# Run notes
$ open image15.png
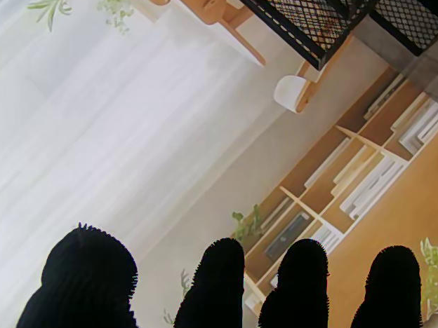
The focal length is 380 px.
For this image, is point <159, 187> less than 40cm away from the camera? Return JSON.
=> {"result": false}
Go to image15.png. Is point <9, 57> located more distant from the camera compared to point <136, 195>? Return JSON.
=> {"result": true}
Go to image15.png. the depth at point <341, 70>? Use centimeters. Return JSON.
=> {"result_cm": 51.6}
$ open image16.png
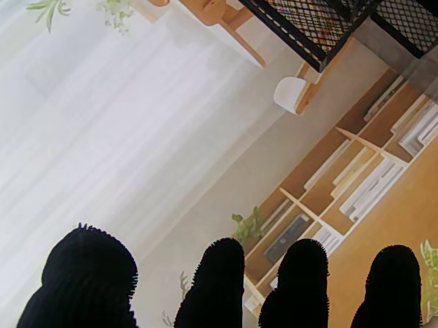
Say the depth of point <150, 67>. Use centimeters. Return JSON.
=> {"result_cm": 57.0}
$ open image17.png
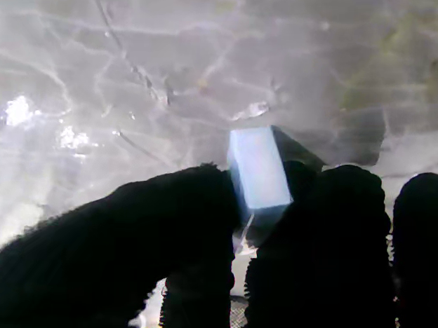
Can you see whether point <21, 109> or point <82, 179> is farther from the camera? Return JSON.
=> {"result": "point <82, 179>"}
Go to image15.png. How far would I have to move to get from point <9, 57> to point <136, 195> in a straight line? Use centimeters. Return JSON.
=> {"result_cm": 28.7}
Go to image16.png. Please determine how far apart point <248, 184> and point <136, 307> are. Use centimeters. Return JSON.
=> {"result_cm": 22.2}
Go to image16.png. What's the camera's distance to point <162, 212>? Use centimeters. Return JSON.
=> {"result_cm": 52.8}
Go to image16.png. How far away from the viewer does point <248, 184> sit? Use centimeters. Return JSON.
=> {"result_cm": 51.0}
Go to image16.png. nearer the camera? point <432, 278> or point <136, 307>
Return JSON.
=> {"result": "point <432, 278>"}
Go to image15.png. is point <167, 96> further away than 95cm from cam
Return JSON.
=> {"result": false}
